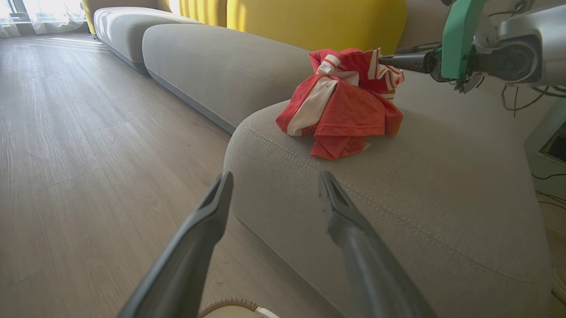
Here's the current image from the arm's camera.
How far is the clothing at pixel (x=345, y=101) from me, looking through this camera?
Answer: It's roughly 331 millimeters from the lens.
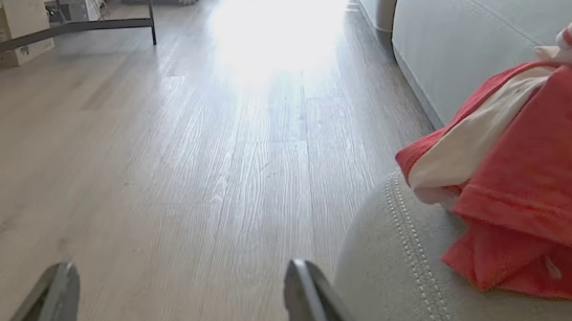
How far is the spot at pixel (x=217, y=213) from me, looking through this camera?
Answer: It's roughly 1074 millimeters from the lens.
